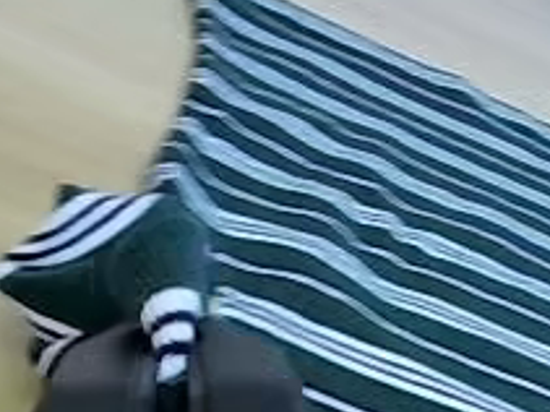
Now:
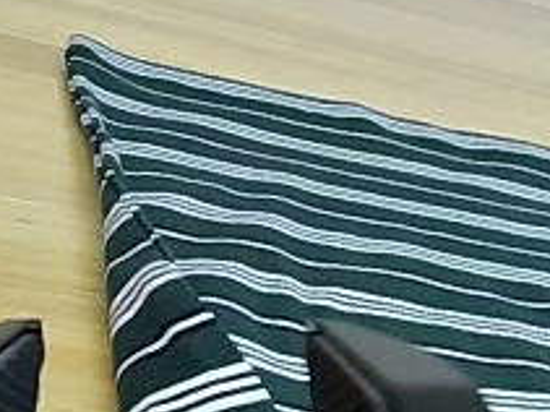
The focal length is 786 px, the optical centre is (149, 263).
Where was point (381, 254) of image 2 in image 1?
[467, 213]
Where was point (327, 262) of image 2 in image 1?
[417, 208]
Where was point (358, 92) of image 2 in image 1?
[460, 67]
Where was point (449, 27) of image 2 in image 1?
[544, 30]
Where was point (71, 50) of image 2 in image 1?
out of view
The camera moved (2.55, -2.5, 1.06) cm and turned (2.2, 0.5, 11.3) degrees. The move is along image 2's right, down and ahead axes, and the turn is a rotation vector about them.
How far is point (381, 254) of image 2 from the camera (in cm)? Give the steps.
Match in image 1: (467, 213)
Lens distortion: small
With the camera's turn undone = (467, 213) rotated by (-2.2, -0.5, -11.3) degrees = (445, 183)
Parallax in y = 183 - 254 = -71 px
Pixels from centre = 183 - 263 = -80 px
Depth = (focal length · move down - pixels from centre · move ahead) / parallax = (786 · (-2.5) - (-80) · 1.06) / (-71) = (-1965 - (-84.8)) / (-71) = -1880.2 / (-71) = 26.5 cm
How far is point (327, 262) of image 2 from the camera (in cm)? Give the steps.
Match in image 1: (417, 208)
Lens distortion: small
With the camera's turn undone = (417, 208) rotated by (-2.2, -0.5, -11.3) degrees = (396, 188)
Parallax in y = 188 - 262 = -74 px
Pixels from centre = 188 - 263 = -75 px
Depth = (focal length · move down - pixels from centre · move ahead) / parallax = (786 · (-2.5) - (-75) · 1.06) / (-74) = (-1965 - (-79.5)) / (-74) = -1885.5 / (-74) = 25.5 cm
